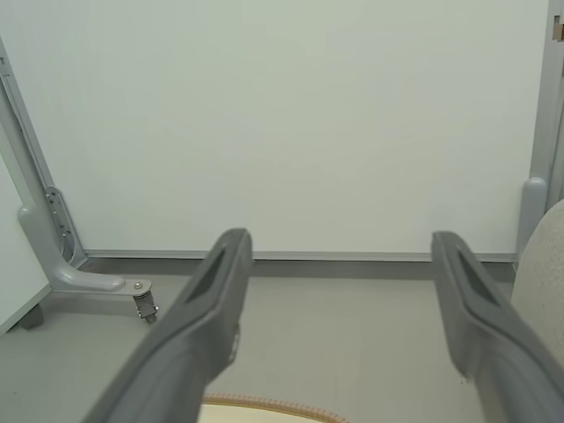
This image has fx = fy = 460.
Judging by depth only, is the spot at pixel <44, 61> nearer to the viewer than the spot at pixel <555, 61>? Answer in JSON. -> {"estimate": false}
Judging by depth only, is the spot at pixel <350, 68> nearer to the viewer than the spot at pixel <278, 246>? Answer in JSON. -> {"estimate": true}
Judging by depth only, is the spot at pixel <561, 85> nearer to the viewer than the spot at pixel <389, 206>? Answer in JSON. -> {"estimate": true}
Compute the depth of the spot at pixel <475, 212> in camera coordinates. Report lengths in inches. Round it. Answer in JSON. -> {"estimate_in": 32}
